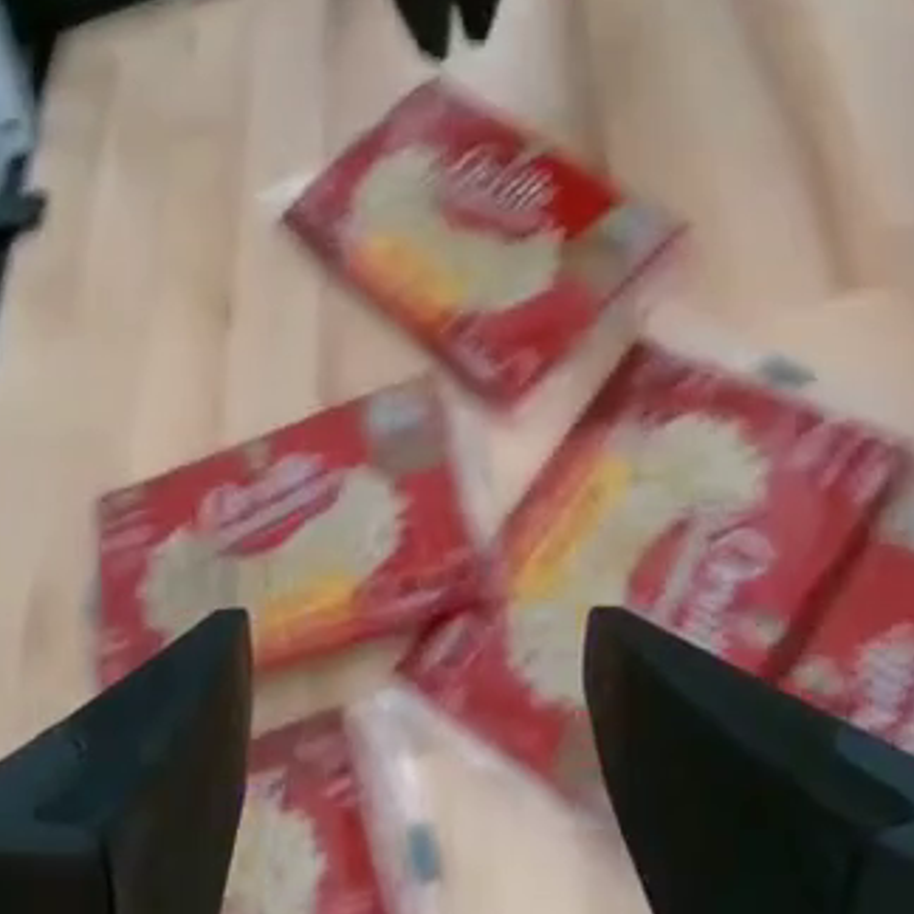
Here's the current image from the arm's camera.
For a two-finger grasp, how wide is the popcorn bag @ [466, 227]? Tell me briefly.
Answer:
10.2 centimeters or so.
